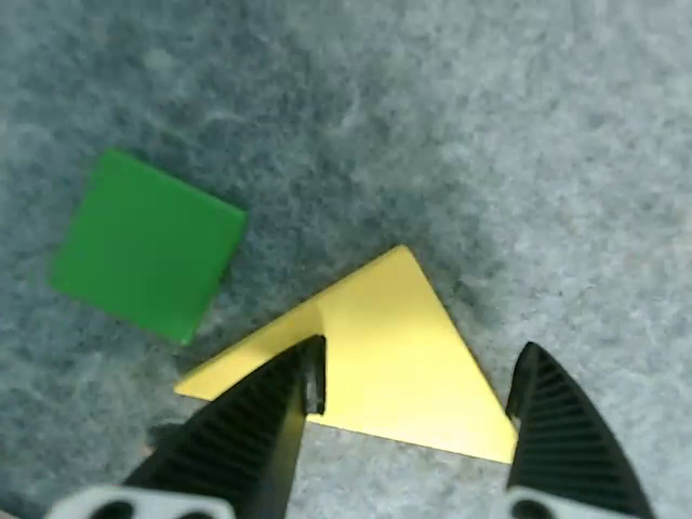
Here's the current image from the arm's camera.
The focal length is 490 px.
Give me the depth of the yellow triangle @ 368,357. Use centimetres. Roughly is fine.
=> Looks like 12 cm.
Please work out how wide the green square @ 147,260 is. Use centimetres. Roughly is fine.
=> 4 cm
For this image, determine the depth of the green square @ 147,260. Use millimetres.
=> Its depth is about 115 mm.
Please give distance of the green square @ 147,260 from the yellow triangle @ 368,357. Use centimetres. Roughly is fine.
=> 6 cm
